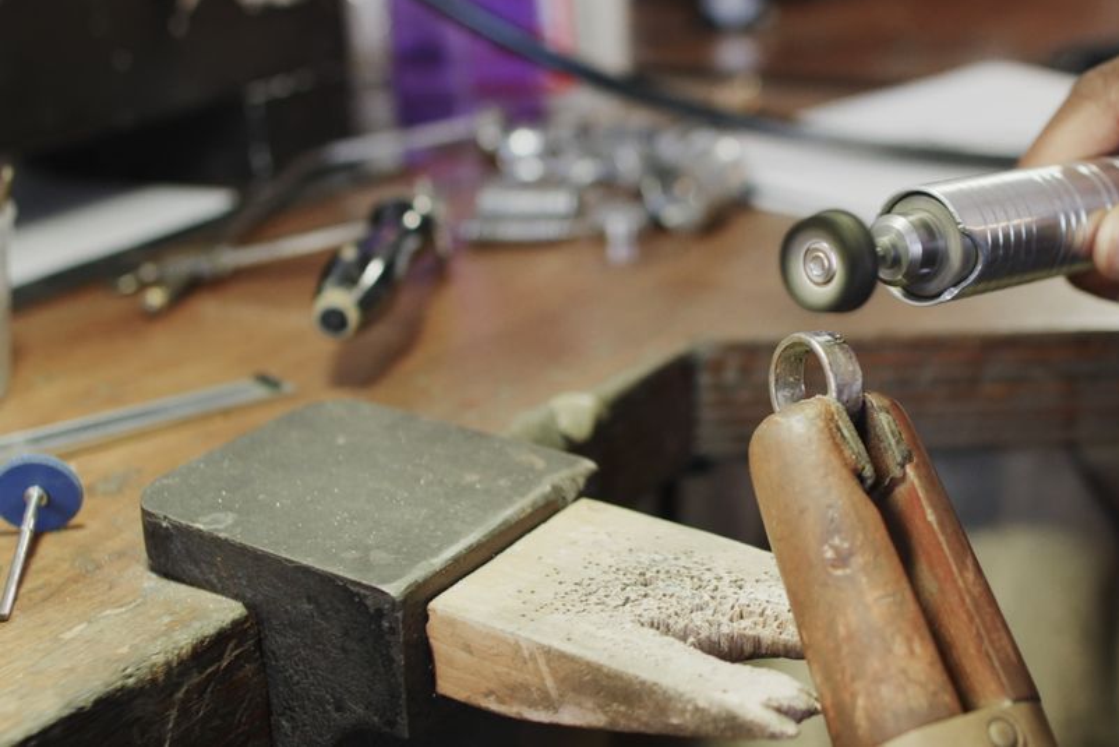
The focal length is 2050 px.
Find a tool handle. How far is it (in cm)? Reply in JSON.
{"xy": [942, 564], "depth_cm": 46.4}
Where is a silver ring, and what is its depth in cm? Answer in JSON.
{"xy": [830, 370], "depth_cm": 47.6}
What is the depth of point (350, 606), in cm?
49.0
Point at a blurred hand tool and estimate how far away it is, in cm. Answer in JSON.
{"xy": [226, 261], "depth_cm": 71.5}
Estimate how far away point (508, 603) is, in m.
0.490
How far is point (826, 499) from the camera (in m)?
0.461
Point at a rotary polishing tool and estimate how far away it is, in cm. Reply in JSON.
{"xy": [980, 231], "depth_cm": 50.4}
